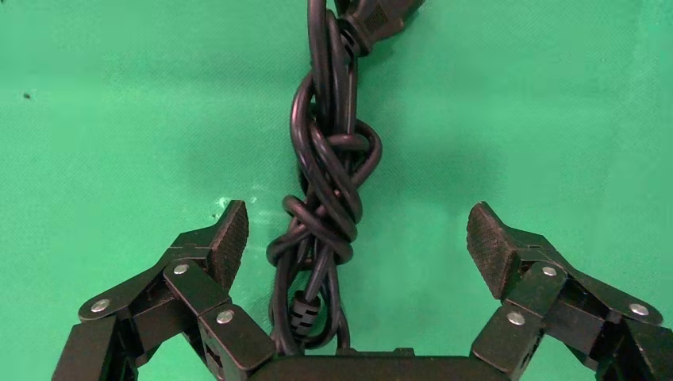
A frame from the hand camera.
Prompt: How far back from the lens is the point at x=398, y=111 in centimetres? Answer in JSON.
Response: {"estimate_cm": 17.1}

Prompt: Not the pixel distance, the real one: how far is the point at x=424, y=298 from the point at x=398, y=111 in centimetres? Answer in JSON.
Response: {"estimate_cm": 10.3}

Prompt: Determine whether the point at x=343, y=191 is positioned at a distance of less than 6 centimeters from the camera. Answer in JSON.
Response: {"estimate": false}

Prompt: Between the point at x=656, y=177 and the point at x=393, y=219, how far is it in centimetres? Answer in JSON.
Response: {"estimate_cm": 13.7}

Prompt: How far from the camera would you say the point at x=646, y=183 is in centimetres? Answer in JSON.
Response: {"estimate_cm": 17.7}

